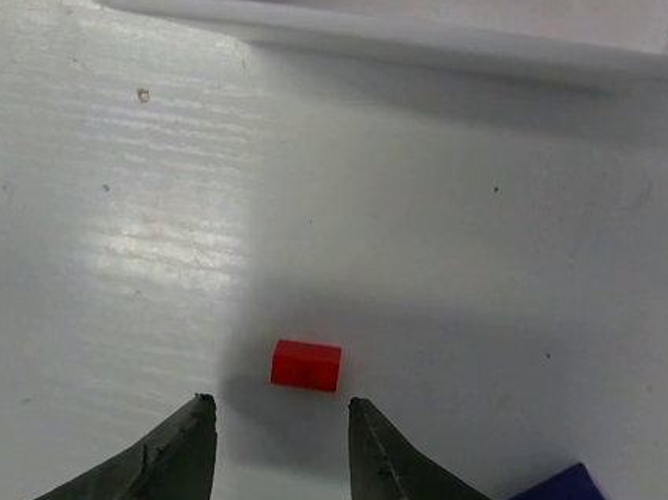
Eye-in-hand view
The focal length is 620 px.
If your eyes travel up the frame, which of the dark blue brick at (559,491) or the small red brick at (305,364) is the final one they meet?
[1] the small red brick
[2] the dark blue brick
1
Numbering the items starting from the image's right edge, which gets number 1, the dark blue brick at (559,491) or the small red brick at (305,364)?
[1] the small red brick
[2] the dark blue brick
2
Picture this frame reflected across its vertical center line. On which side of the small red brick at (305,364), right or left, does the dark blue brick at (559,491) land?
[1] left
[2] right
1
